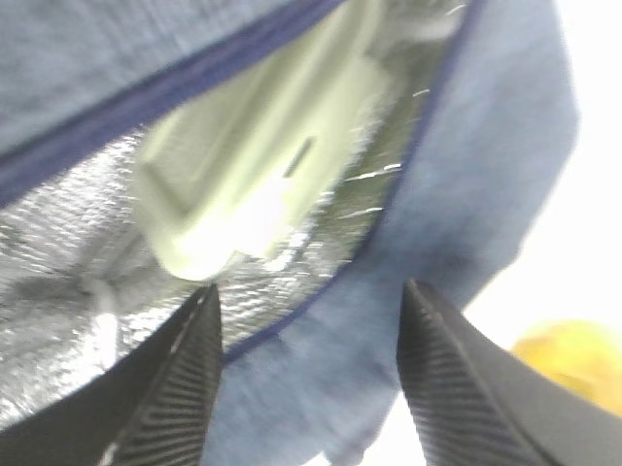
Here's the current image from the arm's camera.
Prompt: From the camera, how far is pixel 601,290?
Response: Close to 19.4 cm.

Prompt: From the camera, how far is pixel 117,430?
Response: Close to 6.3 cm.

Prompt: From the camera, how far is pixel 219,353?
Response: Close to 11.6 cm.

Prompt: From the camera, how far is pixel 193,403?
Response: Close to 9.6 cm.

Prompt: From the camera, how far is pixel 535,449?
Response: Close to 5.8 cm.

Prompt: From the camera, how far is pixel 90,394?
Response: Close to 7.2 cm.

